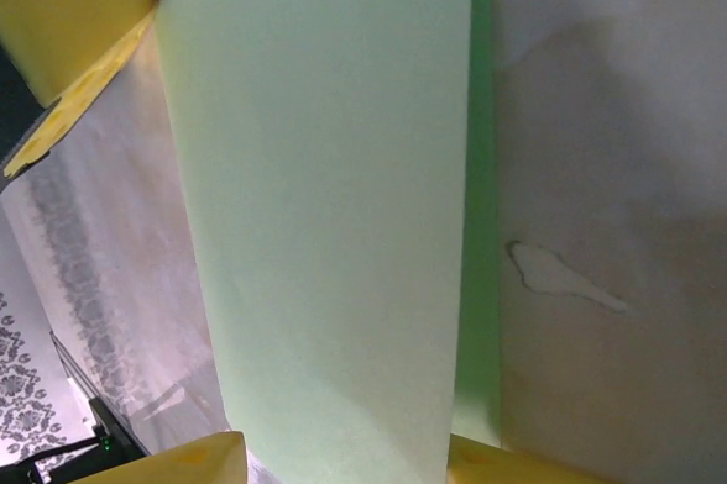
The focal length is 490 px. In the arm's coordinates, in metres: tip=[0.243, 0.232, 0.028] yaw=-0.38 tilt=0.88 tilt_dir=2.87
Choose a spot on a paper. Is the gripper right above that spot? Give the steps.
Paper: at (319, 85)
Where the gripper would land: (396, 413)
Error right in the image ≈ -0.025 m
Error up in the image ≈ 0.062 m
Image right, in the arm's axes = (cos(yaw), sin(yaw)) = (cos(-0.38), sin(-0.38)) = (0.929, -0.371)
Image up, in the arm's axes = (-sin(yaw), cos(yaw)) = (0.371, 0.929)
Move = error right * image right + error up * image up = -0.025 * (0.929, -0.371) + 0.062 * (0.371, 0.929) = (0.000, 0.067) m
New position = tip + move = (0.243, 0.232) + (0.000, 0.067) = (0.243, 0.299) m
Distance to move = sqrt(0.000^2 + 0.067^2) = 0.067 m
Lined up (within 0.02 m)? 0.067 >= 0.02, so no
